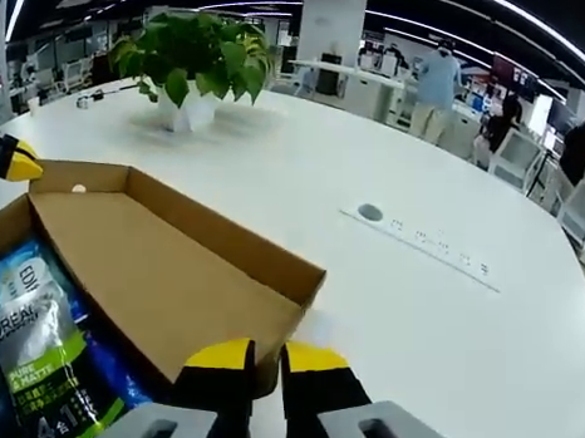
**How far does point [295, 158] lie from the point of view of this shot? A rough figure will do.**
505 mm.

**What is the distance between the camera and point [163, 224]? A rough figure will do.**
278 mm.

**Is the distance from the camera to point [80, 190] smaller than the distance from the camera to point [78, 53]?**
Yep.

